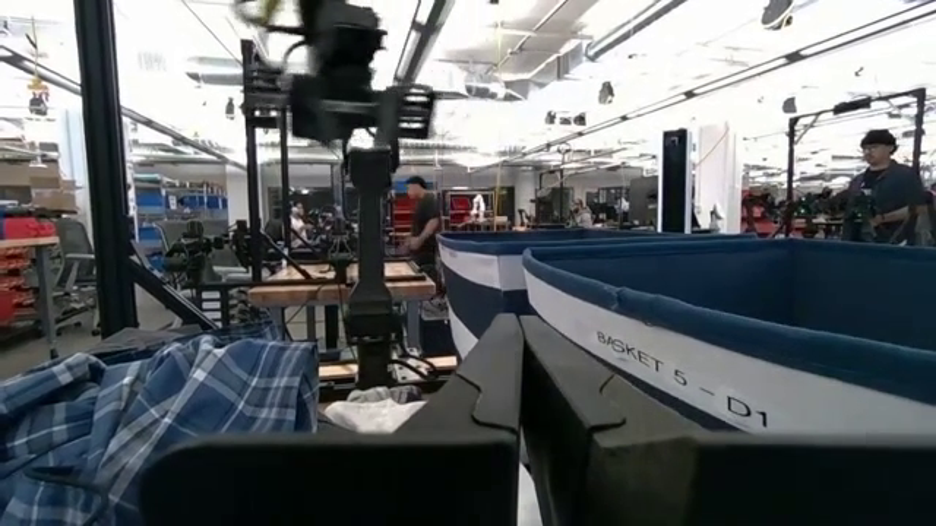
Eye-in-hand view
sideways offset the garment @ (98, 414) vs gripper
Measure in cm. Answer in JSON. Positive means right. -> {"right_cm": -20.6}
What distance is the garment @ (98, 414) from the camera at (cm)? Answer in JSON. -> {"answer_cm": 25.0}
